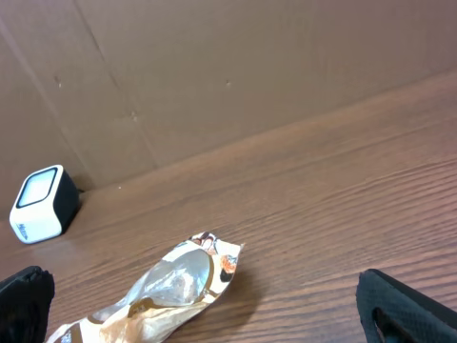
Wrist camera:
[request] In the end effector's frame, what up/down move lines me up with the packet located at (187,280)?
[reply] It's 132 millimeters down.
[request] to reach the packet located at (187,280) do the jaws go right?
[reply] No.
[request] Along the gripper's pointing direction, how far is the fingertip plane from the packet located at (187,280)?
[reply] 137 millimeters from the fingertips.
